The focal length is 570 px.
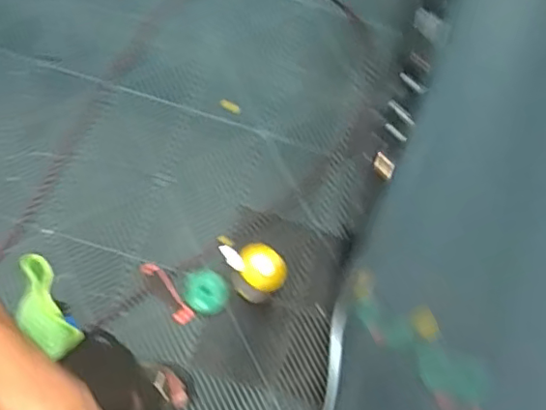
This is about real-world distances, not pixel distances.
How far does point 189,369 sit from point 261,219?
37.9 centimetres

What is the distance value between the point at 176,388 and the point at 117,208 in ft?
1.424

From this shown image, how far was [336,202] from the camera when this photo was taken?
1.380 metres

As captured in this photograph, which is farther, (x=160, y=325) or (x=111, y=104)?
(x=111, y=104)

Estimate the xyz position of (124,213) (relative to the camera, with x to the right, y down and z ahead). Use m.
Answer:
(-0.351, 0.019, 1.354)

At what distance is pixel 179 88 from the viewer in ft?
4.744

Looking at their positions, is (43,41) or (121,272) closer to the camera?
(121,272)

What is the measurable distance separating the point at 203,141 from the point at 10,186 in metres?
0.462

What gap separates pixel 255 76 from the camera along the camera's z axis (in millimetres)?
1452

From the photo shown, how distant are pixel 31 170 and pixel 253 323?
2.082 ft

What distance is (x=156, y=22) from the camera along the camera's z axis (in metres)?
1.495

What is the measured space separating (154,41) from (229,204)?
0.475m

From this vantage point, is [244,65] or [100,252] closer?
[100,252]

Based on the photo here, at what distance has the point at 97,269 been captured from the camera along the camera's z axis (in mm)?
1297

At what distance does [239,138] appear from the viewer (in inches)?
56.13

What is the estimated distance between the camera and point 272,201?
1.385 metres

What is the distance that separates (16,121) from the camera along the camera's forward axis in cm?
138.3

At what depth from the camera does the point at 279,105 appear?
144.0 centimetres

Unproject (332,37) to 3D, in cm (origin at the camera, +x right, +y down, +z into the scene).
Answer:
(15.3, -42.7, 146.4)

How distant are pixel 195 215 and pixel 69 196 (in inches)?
11.76

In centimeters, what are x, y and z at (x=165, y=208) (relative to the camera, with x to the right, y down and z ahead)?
(-25.5, 0.8, 136.9)
